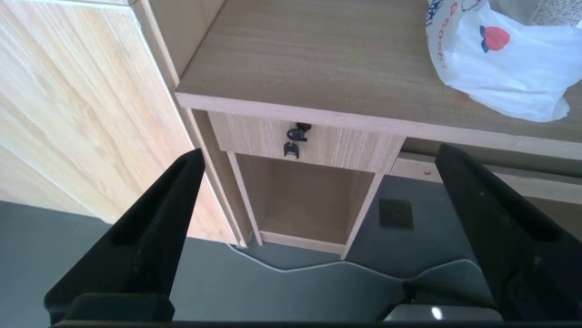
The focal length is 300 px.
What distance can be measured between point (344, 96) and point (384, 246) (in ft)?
2.255

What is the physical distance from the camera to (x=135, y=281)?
3.01 inches

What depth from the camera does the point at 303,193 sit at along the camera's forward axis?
0.891m

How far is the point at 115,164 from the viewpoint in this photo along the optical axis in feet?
1.949

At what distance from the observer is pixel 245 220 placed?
83.8 cm

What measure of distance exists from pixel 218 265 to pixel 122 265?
0.888 metres

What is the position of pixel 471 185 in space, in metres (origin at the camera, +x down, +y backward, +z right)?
(0.006, -0.103, 0.063)

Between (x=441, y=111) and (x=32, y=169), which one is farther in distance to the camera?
(x=32, y=169)

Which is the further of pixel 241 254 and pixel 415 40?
pixel 241 254

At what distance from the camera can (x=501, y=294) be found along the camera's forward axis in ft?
0.295

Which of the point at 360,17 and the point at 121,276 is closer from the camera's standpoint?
the point at 121,276

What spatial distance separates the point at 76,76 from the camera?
0.391 meters

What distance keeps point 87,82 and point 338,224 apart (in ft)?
2.173

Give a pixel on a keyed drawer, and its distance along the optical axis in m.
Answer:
(301, 146), 0.435 m

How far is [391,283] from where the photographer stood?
86.9 cm

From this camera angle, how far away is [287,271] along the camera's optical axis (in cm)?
88.8

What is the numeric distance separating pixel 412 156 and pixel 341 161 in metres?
0.102

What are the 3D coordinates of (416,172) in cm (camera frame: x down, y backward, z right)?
(0.6, -45.1, 19.0)
